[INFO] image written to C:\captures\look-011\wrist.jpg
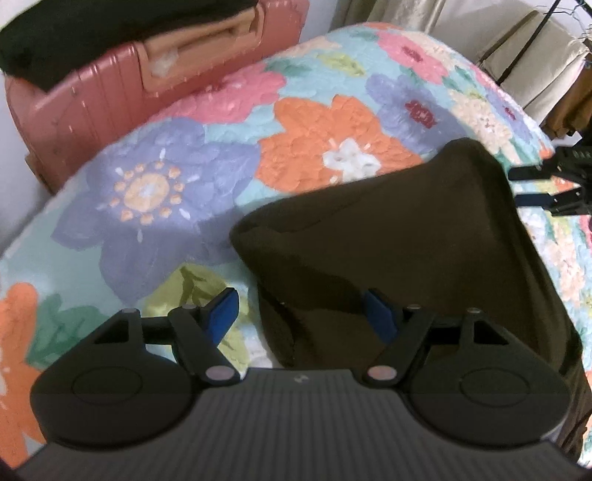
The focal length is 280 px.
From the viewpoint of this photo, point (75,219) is 0.147 m away.
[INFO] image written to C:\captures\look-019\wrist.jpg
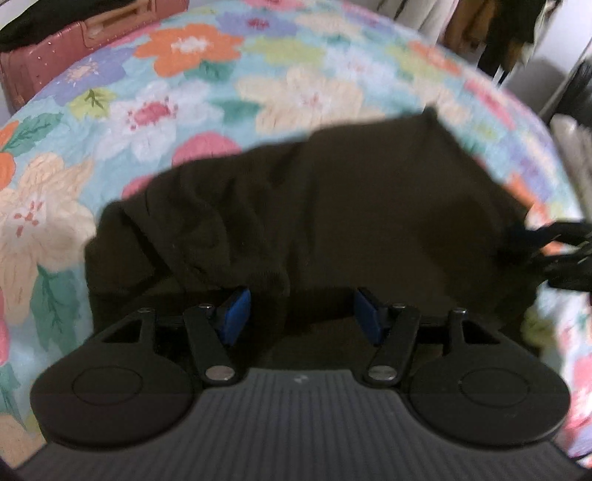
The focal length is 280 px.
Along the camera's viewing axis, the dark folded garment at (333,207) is 0.191 m out.
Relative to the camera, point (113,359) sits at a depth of 0.055 m.
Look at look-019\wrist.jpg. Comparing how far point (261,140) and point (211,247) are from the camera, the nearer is point (211,247).
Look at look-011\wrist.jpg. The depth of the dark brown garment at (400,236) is 0.199 m.
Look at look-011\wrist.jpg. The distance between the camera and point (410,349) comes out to 0.069 m.
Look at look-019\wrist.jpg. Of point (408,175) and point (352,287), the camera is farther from point (408,175).
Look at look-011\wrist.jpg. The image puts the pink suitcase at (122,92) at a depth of 0.189 m.
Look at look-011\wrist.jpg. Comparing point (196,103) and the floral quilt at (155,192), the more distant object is point (196,103).
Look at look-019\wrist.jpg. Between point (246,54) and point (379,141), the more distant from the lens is point (246,54).
